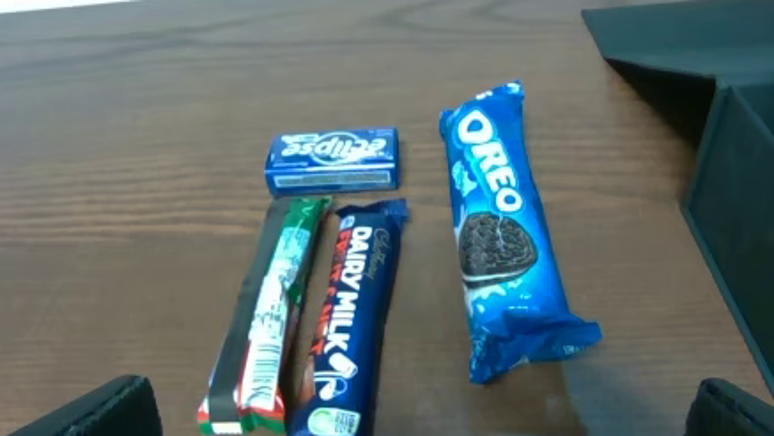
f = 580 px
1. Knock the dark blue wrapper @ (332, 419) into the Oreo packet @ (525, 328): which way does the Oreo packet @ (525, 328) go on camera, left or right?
right
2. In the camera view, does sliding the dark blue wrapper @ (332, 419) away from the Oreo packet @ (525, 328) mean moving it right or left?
left
